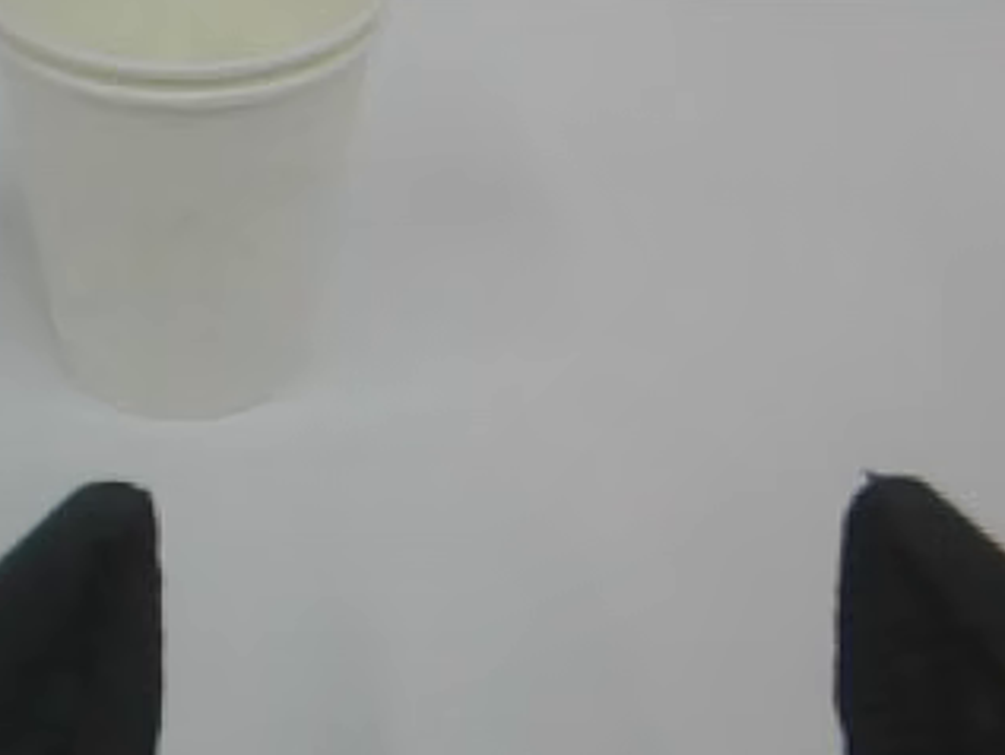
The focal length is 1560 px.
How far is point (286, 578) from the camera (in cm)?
27.2
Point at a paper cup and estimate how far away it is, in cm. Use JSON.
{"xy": [179, 30], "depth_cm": 31.8}
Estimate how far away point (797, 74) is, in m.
0.44
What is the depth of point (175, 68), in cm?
25.3
